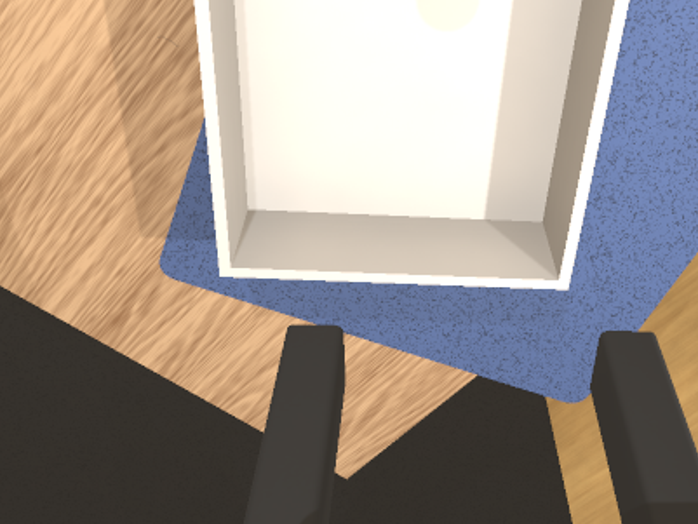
- Would you say the point at 18,58 is behind the point at 573,463, depth-wise, from the camera's view? (yes/no)
= no
- Need the farther of the point at 272,347 and the bin near 406,103 from the camera.
= point at 272,347
- Where along the depth axis is the point at 429,234, counting from the camera? Use cm. Digits only.
= 44.4
